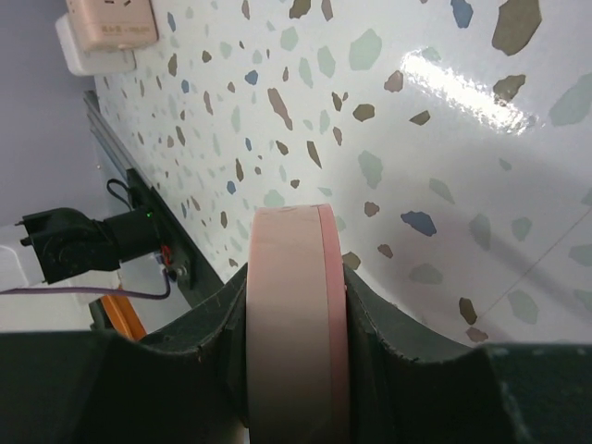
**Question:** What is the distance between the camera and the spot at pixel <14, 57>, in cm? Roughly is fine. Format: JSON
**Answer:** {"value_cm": 51}

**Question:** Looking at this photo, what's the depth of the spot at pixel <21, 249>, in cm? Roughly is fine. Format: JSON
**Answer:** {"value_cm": 38}

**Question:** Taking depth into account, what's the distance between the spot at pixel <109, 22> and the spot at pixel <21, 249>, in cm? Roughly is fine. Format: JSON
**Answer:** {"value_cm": 25}

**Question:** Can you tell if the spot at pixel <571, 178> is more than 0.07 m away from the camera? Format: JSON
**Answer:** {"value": true}

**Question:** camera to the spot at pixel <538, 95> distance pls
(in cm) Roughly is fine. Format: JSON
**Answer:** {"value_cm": 12}

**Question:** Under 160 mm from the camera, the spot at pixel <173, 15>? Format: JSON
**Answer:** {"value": false}

